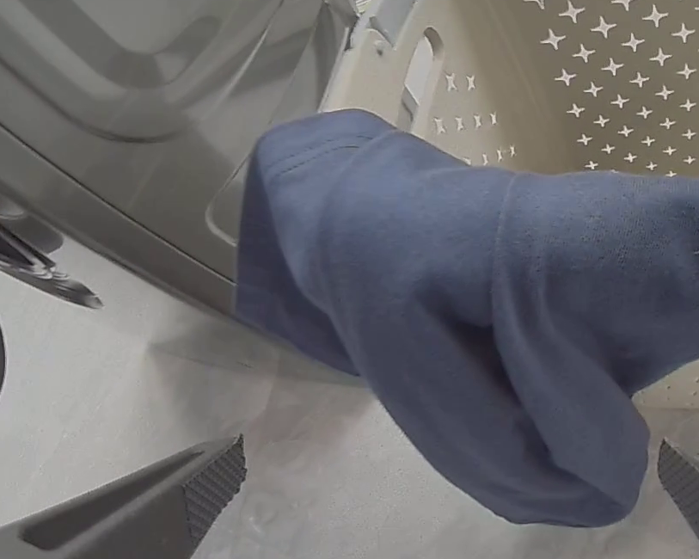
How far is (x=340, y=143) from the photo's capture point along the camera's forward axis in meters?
0.14

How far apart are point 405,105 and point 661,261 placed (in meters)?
0.18

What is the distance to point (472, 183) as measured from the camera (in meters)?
0.11

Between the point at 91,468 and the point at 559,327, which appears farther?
the point at 91,468

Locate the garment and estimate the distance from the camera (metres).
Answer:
(507, 302), 0.105 metres

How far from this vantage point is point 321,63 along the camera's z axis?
16.79 inches

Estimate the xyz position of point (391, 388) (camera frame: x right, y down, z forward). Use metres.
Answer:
(0.013, 0.035, 0.144)

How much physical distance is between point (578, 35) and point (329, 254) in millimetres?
286

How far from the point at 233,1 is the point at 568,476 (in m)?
0.41

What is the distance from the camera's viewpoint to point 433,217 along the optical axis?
0.11 m

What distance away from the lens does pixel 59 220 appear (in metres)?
0.25

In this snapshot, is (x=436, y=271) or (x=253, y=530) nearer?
(x=436, y=271)

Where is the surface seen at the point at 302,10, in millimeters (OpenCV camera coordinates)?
(-56, -264, 401)

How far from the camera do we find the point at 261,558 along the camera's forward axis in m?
0.52

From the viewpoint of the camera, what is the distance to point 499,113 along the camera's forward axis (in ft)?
1.02

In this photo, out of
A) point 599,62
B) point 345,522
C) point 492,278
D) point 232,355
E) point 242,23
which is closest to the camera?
point 492,278

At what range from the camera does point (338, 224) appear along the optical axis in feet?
0.40

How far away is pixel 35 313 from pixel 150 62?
4.793 feet
